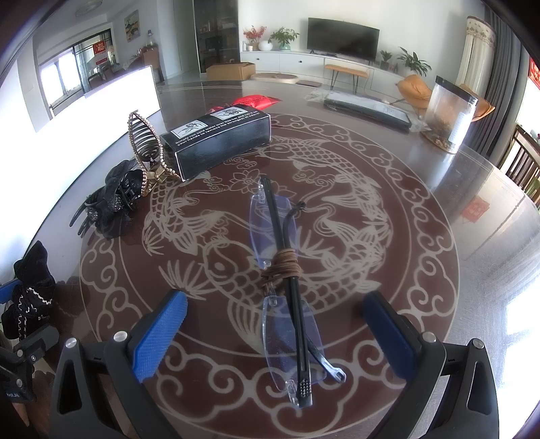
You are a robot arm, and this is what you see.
* **the surface at (187,241) vs the surface at (403,154) farther:** The surface at (403,154)
* **the surface at (315,154) distance from the surface at (163,372):** 8.7in
* **the surface at (388,81) z-depth:** 66.0in
* **the surface at (252,131) distance from lens:** 7.3in
* **viewer distance to the surface at (277,352):** 3.8in
* **less depth (the surface at (163,372) vs the surface at (315,154)):** The surface at (163,372)
* **straight-line distance the surface at (187,241) to the surface at (403,154):** 10.2in
